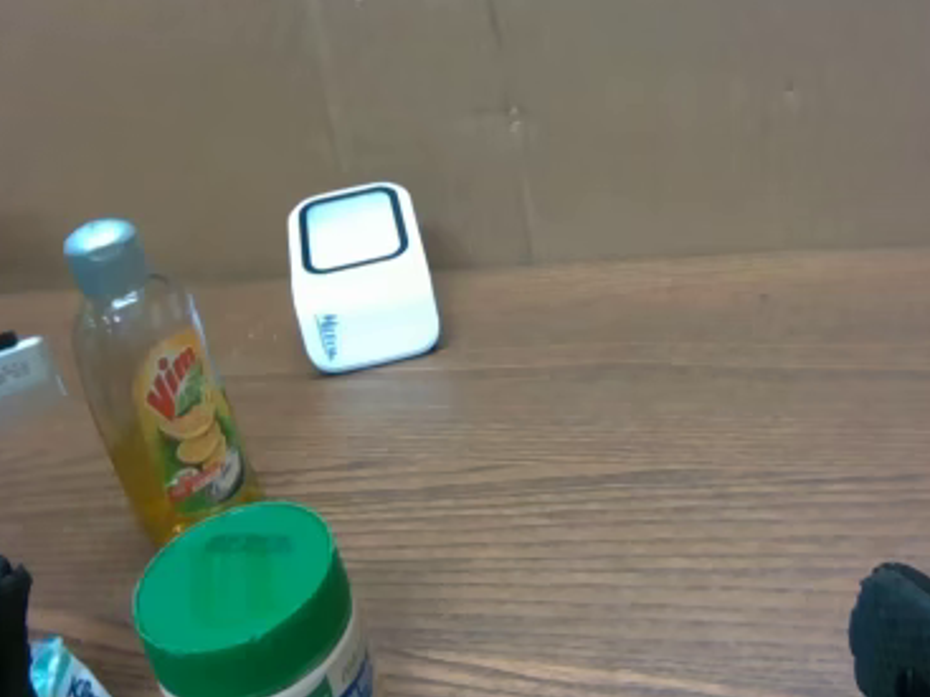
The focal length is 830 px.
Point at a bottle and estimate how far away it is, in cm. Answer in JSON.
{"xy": [150, 381], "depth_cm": 36.8}
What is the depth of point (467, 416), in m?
0.474
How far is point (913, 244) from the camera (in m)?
0.562
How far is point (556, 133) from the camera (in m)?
0.603
